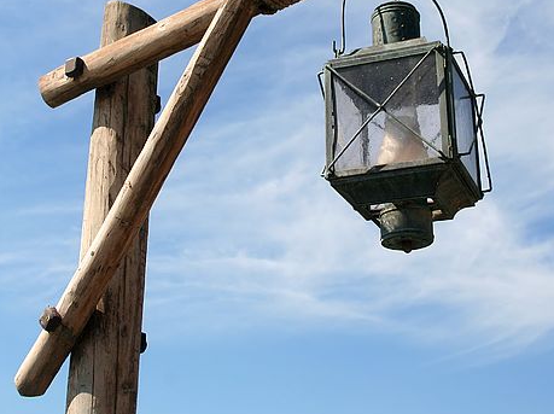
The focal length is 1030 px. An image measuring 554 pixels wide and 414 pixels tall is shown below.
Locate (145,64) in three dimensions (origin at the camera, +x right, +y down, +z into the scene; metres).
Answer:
(-0.56, -0.60, 4.37)

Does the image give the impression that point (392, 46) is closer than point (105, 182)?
Yes

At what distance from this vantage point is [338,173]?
3215mm

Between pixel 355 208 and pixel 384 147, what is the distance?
0.22 m

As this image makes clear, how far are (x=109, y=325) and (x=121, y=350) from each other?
109 mm

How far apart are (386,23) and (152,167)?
1076mm

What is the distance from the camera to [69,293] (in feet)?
13.1

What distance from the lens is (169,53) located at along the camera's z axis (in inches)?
169

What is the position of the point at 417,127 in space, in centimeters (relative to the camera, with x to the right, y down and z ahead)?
(43, -25, 319)

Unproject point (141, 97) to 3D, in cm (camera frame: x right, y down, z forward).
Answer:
(-59, -48, 451)

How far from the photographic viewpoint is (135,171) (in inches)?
155

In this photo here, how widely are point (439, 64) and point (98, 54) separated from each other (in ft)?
5.91

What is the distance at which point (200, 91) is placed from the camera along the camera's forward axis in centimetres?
394

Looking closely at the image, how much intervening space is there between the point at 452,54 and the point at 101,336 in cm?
178

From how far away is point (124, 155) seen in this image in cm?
439

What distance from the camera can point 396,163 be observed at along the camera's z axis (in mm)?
3166

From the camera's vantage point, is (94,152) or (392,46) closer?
(392,46)

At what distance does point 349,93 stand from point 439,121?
33 cm

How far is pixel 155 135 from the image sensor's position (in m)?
3.95

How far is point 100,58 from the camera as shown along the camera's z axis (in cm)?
445

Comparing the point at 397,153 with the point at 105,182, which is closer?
the point at 397,153
